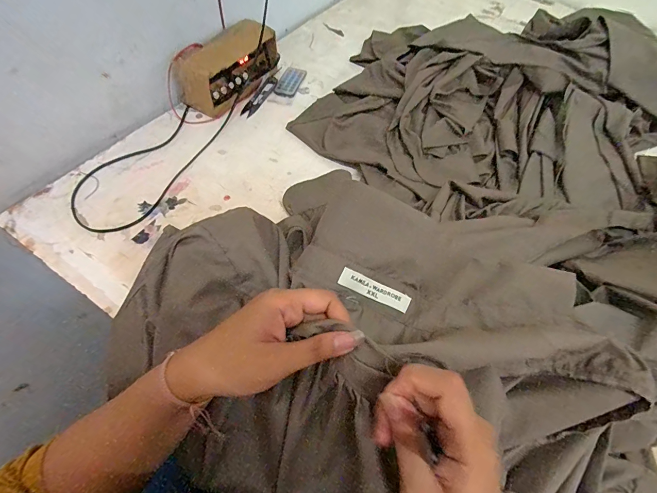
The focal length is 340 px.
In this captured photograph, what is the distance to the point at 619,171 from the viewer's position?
0.516m

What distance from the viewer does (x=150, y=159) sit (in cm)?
52.0

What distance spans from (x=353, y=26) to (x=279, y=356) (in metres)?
0.779

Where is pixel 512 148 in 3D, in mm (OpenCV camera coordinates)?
(282, -149, 527)

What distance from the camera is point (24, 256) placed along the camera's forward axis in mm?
514

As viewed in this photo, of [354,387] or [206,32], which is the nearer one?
[354,387]

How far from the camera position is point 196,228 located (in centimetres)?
33.1

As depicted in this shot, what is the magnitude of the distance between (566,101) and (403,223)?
0.430 m

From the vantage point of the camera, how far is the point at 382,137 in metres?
0.532

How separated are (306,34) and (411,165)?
1.443 ft

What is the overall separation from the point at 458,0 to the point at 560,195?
66.8 cm

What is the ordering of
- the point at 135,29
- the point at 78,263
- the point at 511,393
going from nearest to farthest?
the point at 511,393
the point at 78,263
the point at 135,29

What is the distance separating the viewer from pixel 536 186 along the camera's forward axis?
0.502m

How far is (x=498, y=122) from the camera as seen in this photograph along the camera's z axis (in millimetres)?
538

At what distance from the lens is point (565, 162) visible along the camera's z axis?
51.9 cm

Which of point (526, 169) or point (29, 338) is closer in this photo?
point (526, 169)

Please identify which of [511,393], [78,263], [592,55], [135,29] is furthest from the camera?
[592,55]

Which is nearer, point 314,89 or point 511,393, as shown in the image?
point 511,393

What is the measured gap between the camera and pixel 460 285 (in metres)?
0.339

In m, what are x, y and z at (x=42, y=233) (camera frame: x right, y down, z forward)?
(-0.369, -0.016, 0.444)

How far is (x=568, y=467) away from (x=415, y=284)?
18.8 cm

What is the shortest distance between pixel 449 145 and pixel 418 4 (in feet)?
1.855

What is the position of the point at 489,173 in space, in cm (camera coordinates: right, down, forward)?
(24.1, -10.9, 51.6)
